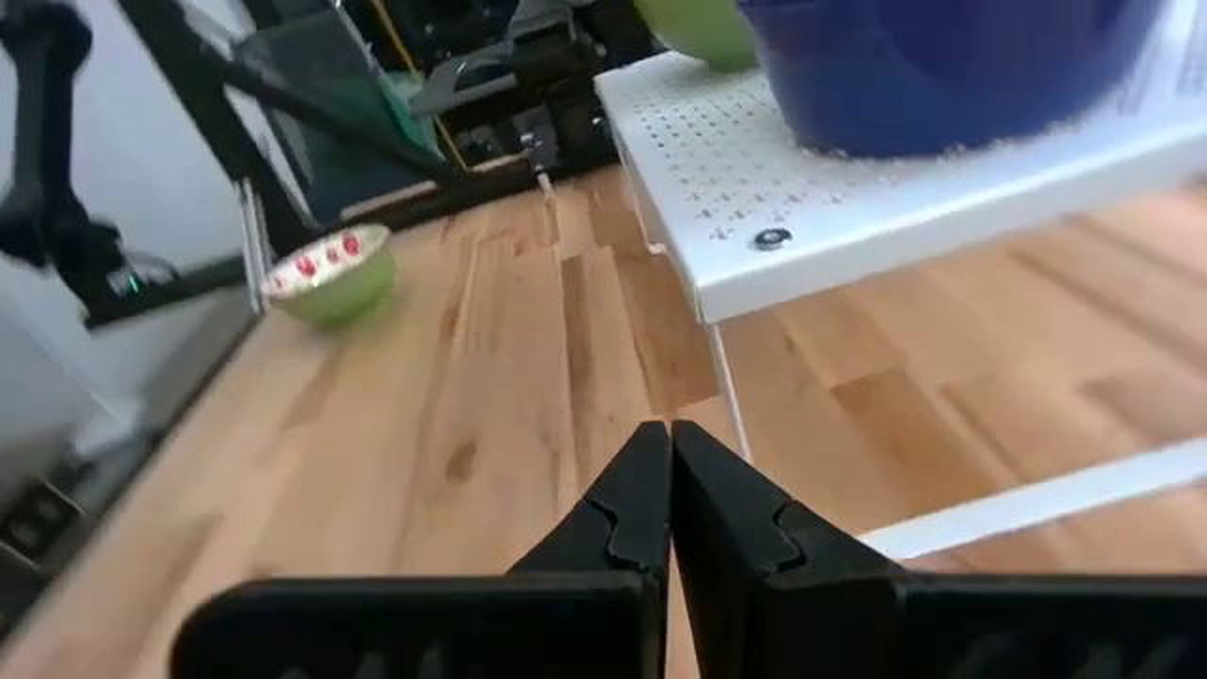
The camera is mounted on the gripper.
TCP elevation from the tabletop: 136 millimetres.
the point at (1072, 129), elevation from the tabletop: 138 millimetres.
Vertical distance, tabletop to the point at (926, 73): 164 millimetres.
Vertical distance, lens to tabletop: 213 millimetres.
